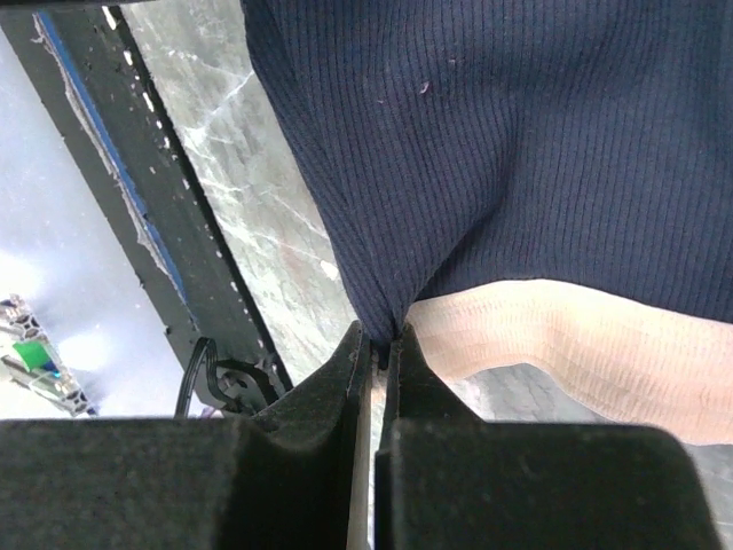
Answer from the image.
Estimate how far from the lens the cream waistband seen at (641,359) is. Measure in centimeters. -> Approx. 12.5 cm
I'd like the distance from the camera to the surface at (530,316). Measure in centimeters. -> Approx. 13.8 cm
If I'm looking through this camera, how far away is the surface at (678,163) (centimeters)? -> Approx. 10.9 cm
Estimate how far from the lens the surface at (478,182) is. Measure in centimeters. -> Approx. 12.6 cm
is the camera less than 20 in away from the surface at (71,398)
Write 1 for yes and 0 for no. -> 0
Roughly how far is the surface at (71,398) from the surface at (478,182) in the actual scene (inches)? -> Approx. 29.3 in
